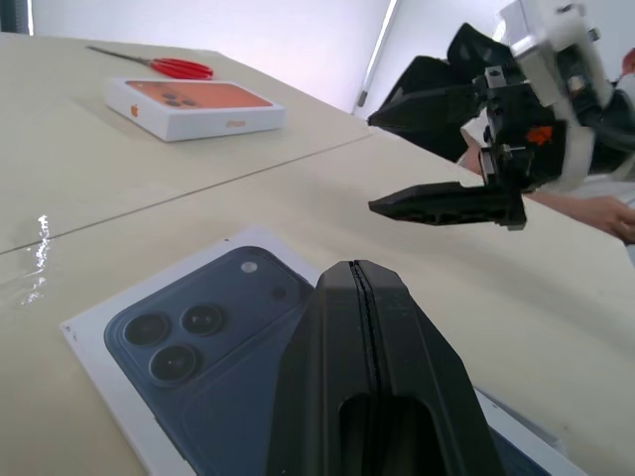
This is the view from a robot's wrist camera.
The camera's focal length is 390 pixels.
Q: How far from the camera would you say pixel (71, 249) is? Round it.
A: about 22 centimeters
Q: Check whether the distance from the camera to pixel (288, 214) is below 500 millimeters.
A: yes
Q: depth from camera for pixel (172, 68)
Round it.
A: about 57 centimeters
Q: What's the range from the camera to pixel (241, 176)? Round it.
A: about 36 centimeters
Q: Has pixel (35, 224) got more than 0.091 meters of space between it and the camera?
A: yes
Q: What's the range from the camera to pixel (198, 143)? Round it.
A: about 39 centimeters
